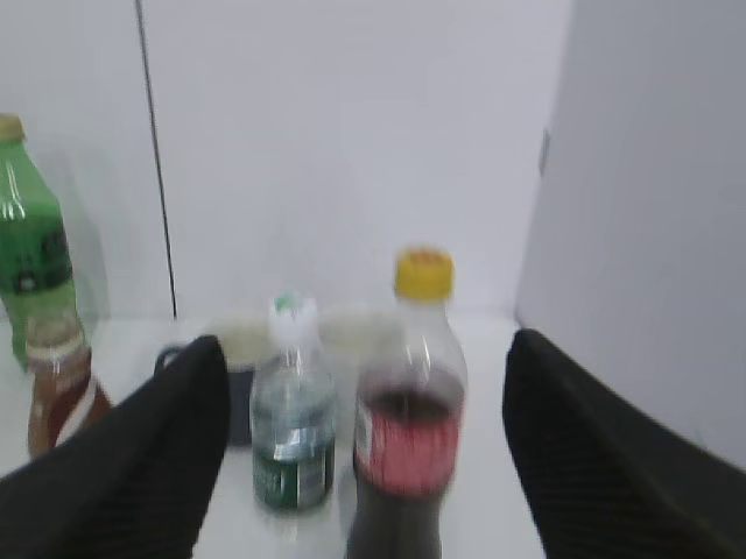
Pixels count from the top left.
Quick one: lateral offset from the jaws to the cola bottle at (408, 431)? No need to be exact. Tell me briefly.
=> 2 cm to the right, approximately.
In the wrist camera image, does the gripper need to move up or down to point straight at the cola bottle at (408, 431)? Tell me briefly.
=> Down from the camera's view.
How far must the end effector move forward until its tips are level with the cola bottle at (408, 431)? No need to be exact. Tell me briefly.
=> That'd be 14 cm.
